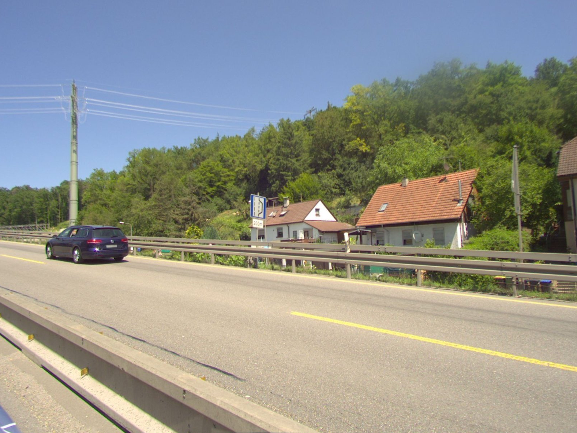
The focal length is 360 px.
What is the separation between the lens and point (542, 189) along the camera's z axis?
28815 millimetres

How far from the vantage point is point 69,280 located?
30.6 ft

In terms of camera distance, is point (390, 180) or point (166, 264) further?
point (390, 180)

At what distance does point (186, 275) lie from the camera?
10.4 metres

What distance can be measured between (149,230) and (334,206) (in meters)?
40.3

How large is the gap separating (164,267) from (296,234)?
33.9 m

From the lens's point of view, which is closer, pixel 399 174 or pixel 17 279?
pixel 17 279

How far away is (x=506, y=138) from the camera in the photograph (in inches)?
1785

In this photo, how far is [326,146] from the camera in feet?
252

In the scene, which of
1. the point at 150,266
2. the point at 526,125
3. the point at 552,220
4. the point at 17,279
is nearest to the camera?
the point at 17,279

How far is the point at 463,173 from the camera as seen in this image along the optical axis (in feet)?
112

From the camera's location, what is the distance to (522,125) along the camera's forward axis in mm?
43502

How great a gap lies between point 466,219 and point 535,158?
42.9 feet

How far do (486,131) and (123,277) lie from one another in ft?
195

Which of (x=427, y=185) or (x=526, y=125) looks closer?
(x=427, y=185)

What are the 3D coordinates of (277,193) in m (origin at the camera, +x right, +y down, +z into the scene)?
(-2.29, -4.45, 70.86)

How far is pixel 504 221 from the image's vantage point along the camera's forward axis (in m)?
27.9

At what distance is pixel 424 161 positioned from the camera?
1744 inches

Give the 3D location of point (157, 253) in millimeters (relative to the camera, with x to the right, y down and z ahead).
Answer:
(-6182, 1666, 16559)

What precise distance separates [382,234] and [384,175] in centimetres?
1314

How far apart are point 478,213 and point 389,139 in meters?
38.9

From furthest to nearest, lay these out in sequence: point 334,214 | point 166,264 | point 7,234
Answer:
point 334,214, point 7,234, point 166,264

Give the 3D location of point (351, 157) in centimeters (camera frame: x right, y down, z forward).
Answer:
(1274, -1158, 7396)
